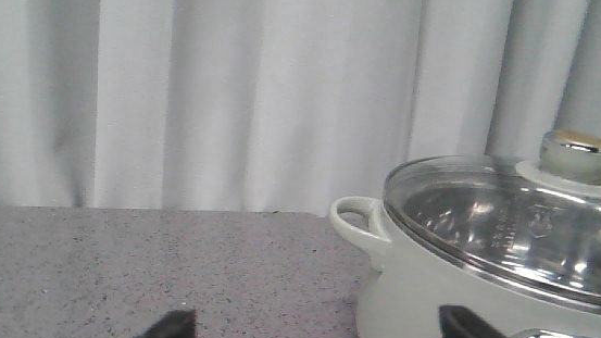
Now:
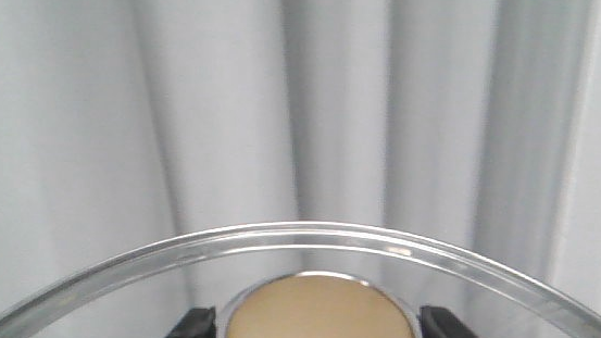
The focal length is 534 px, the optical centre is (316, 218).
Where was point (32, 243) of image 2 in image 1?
[331, 25]
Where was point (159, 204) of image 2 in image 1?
[414, 13]
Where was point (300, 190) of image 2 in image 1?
[508, 32]
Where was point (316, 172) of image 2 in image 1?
[525, 17]
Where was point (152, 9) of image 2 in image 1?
out of view
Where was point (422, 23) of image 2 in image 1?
out of view
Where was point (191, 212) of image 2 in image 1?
[431, 27]
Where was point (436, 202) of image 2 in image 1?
out of view
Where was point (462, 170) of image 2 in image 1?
out of view
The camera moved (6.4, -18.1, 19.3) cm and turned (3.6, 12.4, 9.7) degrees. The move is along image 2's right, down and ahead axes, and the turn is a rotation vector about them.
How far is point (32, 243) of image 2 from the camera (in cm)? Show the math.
Same point in image 1: (331, 25)
Lens distortion: small
Without the rotation = (331, 25) rotated by (-3.6, -12.4, -9.7) degrees = (185, 68)
Disparity in y = 68 - 243 = -175 px
Pixels from centre = 68 - 218 = -150 px
Depth = (focal length × move down - pixels from centre × move ahead) / disparity = (534 × (-18.1) - (-150) × 19.3) / (-175) = (-9665.4 - (-2895)) / (-175) = -6770.4 / (-175) = 38.7 cm
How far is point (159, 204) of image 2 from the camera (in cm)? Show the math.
Same point in image 1: (414, 13)
Lens distortion: small
Without the rotation = (414, 13) rotated by (-3.6, -12.4, -9.7) degrees = (265, 49)
Disparity in y = 49 - 204 = -155 px
Pixels from centre = 49 - 218 = -169 px
Depth = (focal length × move down - pixels from centre × move ahead) / disparity = (534 × (-18.1) - (-169) × 19.3) / (-155) = (-9665.4 - (-3261.7)) / (-155) = -6403.7 / (-155) = 41.3 cm
